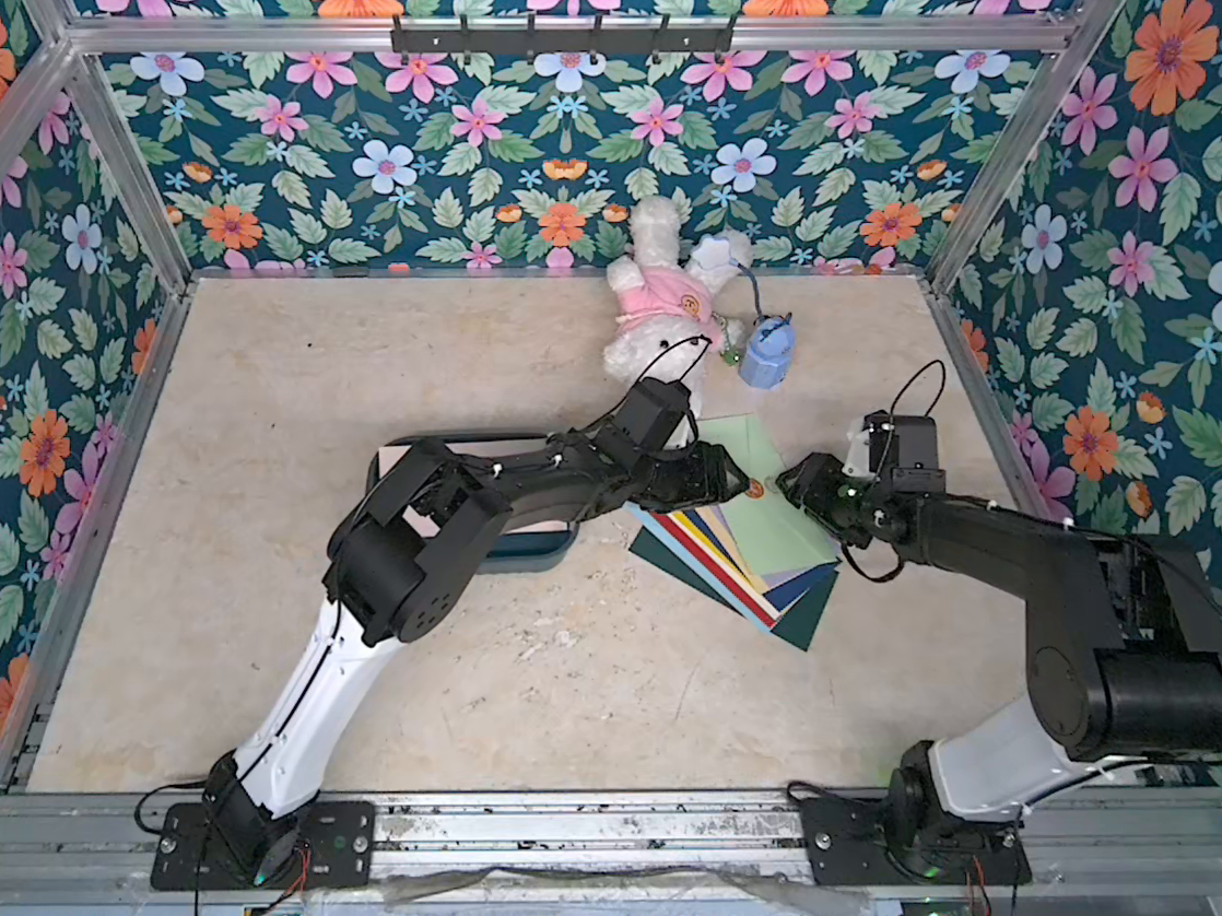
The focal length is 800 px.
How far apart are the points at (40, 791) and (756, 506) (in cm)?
82.0
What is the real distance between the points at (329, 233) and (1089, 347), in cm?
101.4
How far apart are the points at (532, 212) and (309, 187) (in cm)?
32.2
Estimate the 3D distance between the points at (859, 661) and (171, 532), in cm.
79.9
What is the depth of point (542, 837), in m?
0.77
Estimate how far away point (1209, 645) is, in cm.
46.6
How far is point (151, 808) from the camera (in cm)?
76.6
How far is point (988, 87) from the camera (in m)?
1.03
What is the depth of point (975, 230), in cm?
117.3
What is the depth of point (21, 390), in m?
0.91
